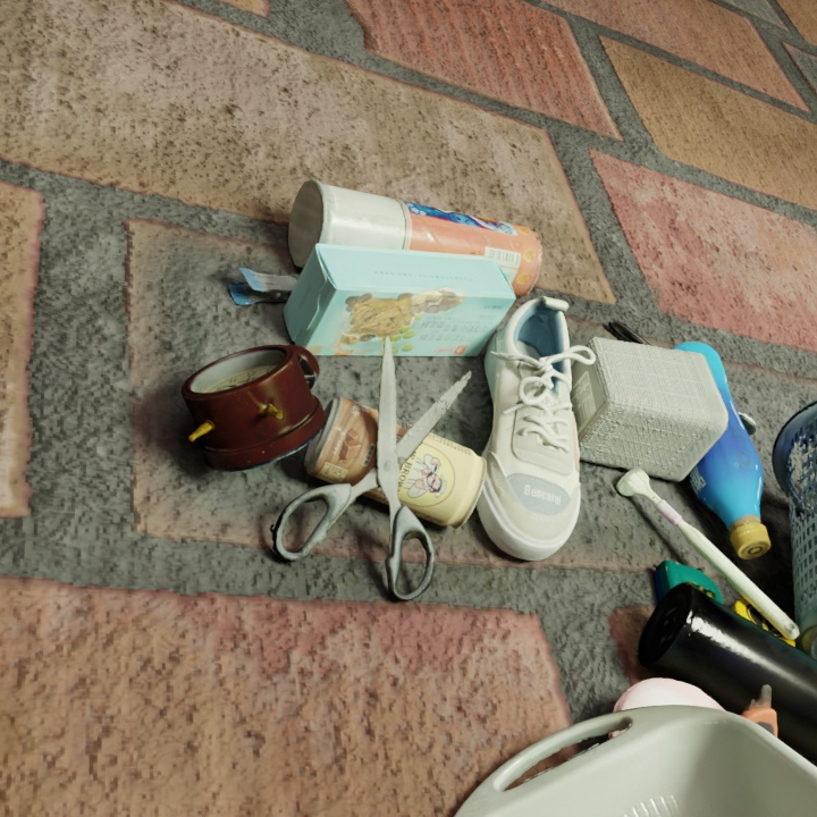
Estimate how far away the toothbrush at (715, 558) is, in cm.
84.1
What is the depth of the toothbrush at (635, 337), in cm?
103.1
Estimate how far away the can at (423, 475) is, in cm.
72.5
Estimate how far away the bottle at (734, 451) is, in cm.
93.1
